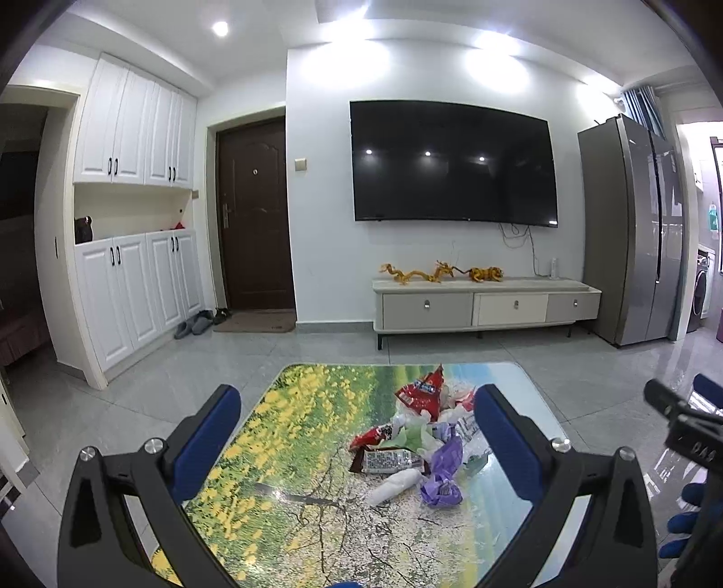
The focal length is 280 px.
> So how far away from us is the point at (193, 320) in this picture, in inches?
90.5 in
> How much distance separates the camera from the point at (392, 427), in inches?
14.1 in
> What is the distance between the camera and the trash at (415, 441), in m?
0.374 m
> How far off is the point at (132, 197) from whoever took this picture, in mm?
1617 mm
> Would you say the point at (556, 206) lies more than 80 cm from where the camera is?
yes
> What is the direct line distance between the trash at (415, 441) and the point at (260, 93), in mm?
2904 mm
